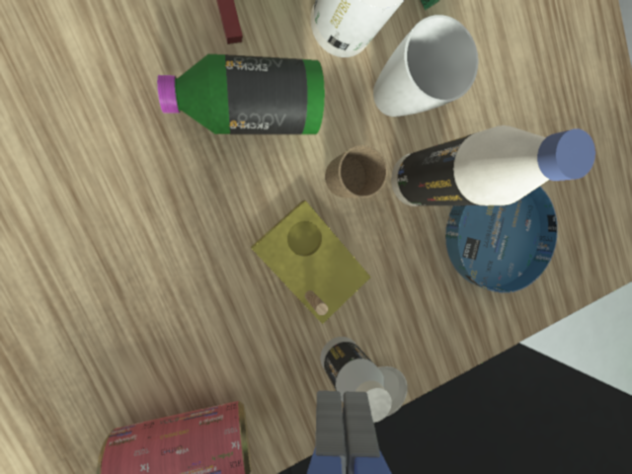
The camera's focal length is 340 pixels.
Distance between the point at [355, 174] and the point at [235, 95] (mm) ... 147
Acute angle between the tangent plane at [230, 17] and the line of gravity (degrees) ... 90
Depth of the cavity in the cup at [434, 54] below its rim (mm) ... 85
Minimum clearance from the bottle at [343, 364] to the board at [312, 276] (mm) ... 28
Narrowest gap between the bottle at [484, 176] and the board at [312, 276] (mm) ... 85
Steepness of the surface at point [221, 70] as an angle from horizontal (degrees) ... 18
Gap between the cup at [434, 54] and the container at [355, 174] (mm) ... 49
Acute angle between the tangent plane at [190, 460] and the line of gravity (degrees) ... 69
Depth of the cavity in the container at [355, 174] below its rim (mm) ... 48
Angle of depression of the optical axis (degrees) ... 76
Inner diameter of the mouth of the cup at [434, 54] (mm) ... 66
